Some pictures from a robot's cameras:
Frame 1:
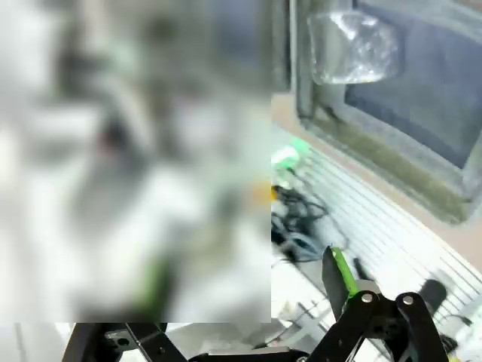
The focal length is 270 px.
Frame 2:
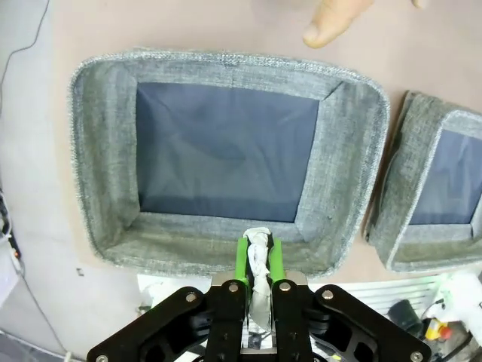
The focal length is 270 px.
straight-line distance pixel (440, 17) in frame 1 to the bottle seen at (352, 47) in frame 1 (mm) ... 118
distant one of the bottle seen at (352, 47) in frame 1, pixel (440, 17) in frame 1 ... bottle seen at (352, 47) in frame 1
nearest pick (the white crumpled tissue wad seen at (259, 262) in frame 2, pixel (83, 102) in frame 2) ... white crumpled tissue wad seen at (259, 262) in frame 2
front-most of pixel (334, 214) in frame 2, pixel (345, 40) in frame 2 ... pixel (345, 40) in frame 2
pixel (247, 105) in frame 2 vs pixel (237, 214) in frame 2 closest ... pixel (247, 105) in frame 2
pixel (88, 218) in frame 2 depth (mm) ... 258
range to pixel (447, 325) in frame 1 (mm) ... 506
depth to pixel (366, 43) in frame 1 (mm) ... 266
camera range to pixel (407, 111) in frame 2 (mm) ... 275
